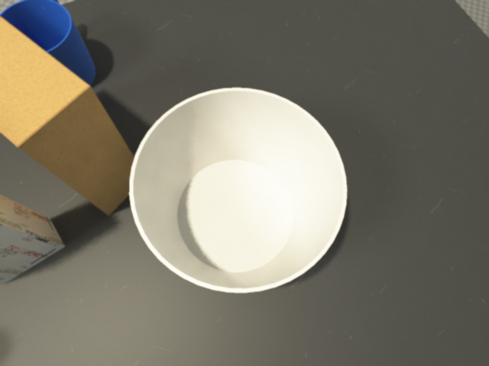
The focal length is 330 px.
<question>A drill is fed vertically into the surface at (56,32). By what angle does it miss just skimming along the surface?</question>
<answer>2 degrees</answer>
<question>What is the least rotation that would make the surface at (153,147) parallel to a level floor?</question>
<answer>87 degrees</answer>
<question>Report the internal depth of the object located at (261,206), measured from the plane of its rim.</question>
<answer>0.108 m</answer>
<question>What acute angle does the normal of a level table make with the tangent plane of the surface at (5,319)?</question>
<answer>90 degrees</answer>
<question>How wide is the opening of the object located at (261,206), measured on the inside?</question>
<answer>0.170 m</answer>
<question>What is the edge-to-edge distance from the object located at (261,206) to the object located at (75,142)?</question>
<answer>0.024 m</answer>
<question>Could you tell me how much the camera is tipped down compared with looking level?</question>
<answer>70 degrees</answer>
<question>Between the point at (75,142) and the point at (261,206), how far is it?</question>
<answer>0.201 m</answer>
